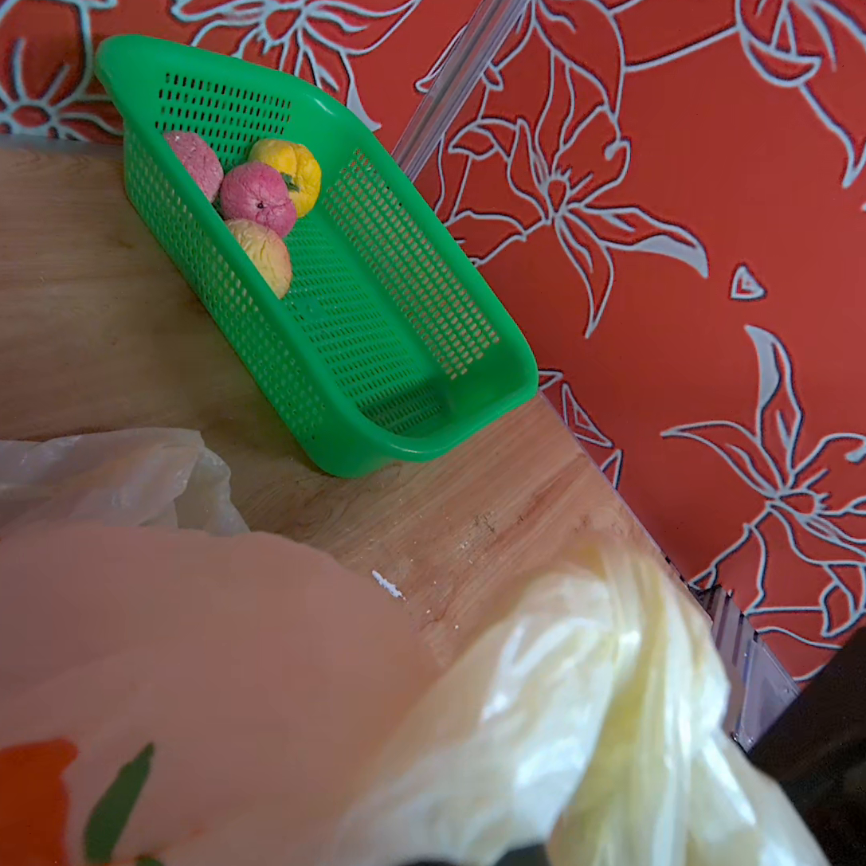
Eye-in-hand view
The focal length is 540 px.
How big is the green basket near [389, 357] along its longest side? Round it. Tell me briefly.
Probably 0.37m.

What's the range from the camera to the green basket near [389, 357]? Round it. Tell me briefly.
Close to 0.54m.

